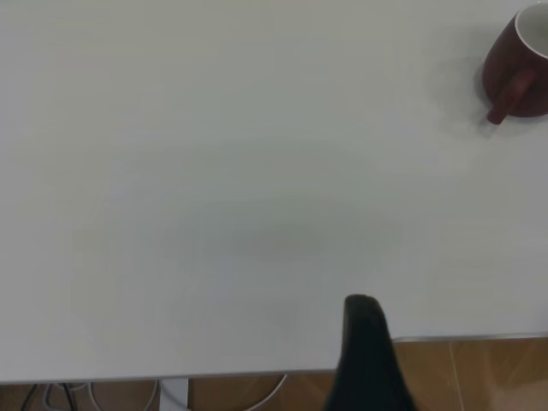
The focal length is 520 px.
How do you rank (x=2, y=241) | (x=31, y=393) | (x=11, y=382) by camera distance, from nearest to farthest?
(x=11, y=382) < (x=2, y=241) < (x=31, y=393)

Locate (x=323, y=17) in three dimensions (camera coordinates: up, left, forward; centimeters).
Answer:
(22.5, -5.0, 60.9)

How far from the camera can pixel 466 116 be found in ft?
1.819

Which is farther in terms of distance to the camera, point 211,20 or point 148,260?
point 211,20

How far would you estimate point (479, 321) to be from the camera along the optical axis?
1.522ft

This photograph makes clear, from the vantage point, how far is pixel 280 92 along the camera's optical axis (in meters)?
0.565

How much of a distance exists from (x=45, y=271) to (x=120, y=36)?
0.916ft

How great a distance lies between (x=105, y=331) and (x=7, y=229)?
0.463 feet

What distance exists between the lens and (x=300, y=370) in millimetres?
445

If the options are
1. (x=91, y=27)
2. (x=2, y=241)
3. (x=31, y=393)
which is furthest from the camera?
(x=31, y=393)

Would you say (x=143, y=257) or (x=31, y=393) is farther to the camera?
(x=31, y=393)

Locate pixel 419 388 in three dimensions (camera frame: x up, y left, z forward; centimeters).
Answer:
(-38.3, -30.1, 114.4)

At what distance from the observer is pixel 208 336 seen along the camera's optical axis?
45.6cm

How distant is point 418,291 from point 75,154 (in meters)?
0.358

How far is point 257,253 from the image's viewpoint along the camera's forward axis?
1.602ft

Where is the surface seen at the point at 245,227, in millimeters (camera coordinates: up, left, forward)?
(-15, 33, 499)

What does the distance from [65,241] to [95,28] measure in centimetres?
25.8

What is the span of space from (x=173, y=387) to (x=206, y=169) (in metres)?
0.730

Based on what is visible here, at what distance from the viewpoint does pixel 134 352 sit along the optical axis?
45.0 centimetres

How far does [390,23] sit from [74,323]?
1.514ft

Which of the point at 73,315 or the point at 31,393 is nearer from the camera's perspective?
the point at 73,315

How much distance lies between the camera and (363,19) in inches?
23.97

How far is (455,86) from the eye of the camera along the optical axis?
570mm
